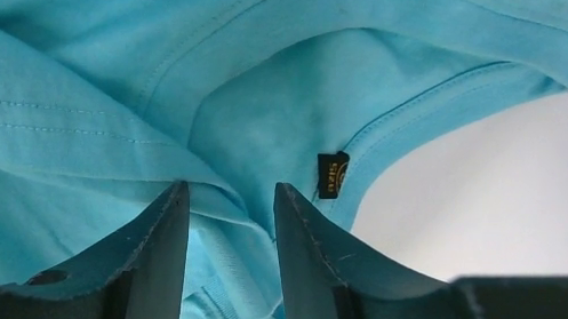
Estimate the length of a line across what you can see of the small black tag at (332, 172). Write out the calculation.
Actual size ~ 1.6 cm
Endpoints: (332, 198), (333, 155)
Apparent size = sqrt((333 - 332)**2 + (198 - 155)**2) = 43 px
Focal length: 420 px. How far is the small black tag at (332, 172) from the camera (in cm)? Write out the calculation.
Distance from the camera = focal length * actual size / apparent size = 420 * 1.6 / 43 = 15.6 cm
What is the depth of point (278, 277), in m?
0.184
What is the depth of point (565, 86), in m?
0.160
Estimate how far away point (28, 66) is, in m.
0.120
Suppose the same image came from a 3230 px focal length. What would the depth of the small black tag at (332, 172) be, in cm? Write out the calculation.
Distance from the camera = focal length * actual size / apparent size = 3230 * 1.6 / 43 = 120.2 cm
